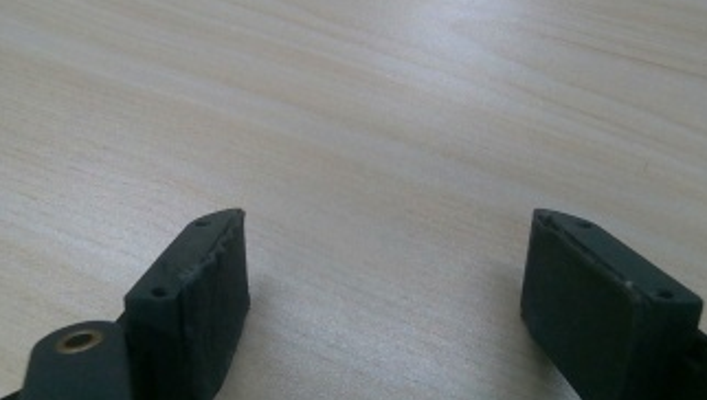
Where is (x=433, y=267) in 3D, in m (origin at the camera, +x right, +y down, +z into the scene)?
(0.019, 0.016, 0.113)

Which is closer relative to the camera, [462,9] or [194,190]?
[194,190]

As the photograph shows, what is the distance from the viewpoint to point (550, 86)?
144 millimetres

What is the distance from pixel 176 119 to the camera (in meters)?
0.134

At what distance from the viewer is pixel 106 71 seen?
0.143 meters

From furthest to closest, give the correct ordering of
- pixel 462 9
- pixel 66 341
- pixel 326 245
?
pixel 462 9, pixel 326 245, pixel 66 341

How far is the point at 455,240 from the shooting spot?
0.383 ft

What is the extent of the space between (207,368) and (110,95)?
10.1cm

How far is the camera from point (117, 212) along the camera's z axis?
0.118m

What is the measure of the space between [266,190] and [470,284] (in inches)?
2.18

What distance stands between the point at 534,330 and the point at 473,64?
0.084m

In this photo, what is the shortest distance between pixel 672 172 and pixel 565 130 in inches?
1.16

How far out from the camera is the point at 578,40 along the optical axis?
0.155 m

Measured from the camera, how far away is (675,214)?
123mm

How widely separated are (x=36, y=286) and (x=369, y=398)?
0.080 m

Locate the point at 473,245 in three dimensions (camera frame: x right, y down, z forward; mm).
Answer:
(29, 11, 116)

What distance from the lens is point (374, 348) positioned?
0.336 feet

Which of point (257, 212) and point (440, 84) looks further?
point (440, 84)

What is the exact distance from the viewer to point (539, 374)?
0.331 feet

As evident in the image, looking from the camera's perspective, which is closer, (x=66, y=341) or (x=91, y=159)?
(x=66, y=341)

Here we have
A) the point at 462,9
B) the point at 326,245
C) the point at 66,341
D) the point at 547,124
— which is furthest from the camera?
the point at 462,9

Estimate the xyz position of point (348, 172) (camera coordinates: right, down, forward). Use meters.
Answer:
(-0.001, -0.007, 0.126)
